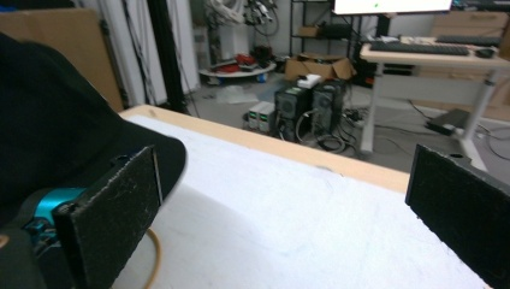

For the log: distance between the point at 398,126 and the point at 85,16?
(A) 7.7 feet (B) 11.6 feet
(A)
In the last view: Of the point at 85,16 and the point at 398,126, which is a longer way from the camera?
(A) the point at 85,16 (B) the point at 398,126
(B)
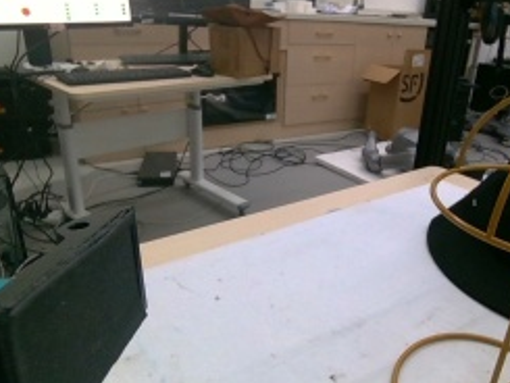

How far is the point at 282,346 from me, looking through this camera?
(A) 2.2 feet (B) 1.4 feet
(B)
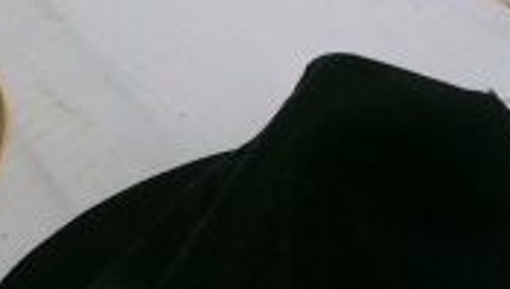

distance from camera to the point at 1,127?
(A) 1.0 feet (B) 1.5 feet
(A)
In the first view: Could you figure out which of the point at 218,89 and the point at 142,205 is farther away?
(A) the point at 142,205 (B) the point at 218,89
(B)
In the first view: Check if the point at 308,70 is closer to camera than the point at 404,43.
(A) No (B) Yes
(A)
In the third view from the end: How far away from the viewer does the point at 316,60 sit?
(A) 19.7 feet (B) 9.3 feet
(B)
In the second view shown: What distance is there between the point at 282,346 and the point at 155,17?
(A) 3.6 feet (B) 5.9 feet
(B)
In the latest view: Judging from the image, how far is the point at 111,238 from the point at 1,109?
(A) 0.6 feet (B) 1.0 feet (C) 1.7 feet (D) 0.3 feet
(D)
